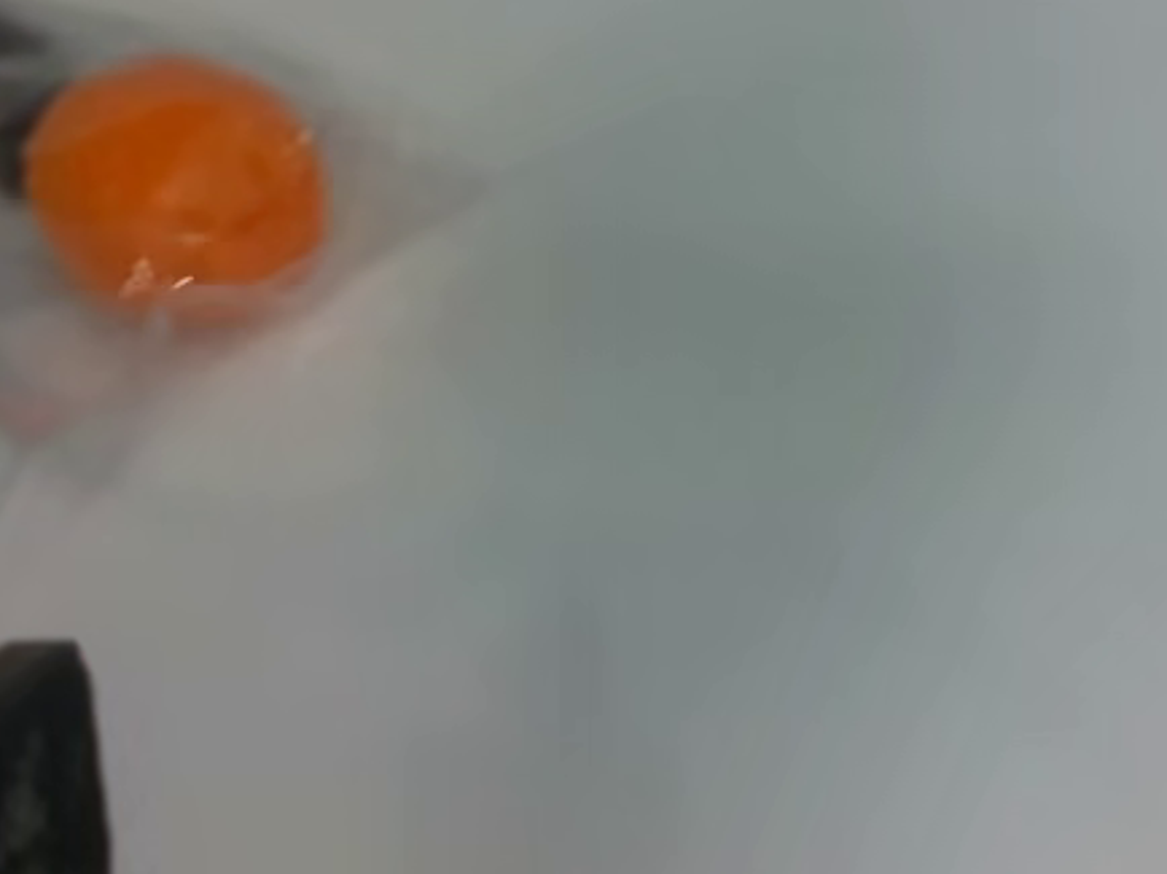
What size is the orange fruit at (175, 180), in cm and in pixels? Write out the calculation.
True size ≈ 7.5 cm
Edges: (109, 70), (254, 309)
Size in the image = √((254 - 109)² + (309 - 70)²) = 280 px
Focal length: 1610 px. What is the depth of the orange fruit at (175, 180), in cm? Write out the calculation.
Depth = focal length × true size / size in the image = 1610 × 7.5 / 280 = 43.1 cm
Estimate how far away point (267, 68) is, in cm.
52.7
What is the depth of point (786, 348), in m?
0.45
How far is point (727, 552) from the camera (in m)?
0.42
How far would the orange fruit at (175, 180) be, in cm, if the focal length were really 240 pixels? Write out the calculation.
Depth = focal length × true size / size in the image = 240 × 7.5 / 280 = 6.4 cm
